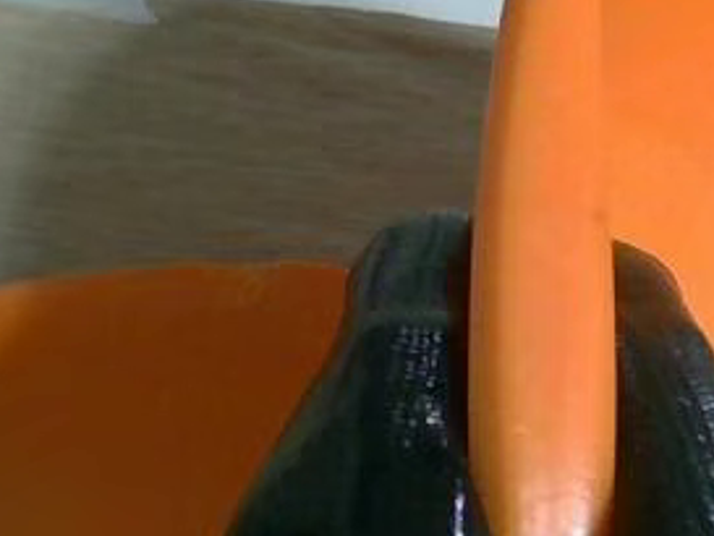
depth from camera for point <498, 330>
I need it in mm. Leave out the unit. 65
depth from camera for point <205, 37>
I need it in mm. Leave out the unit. 276
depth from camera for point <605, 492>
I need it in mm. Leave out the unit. 63
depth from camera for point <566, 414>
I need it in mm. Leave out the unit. 64
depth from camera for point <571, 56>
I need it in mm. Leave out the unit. 73
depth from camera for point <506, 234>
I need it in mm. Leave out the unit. 68
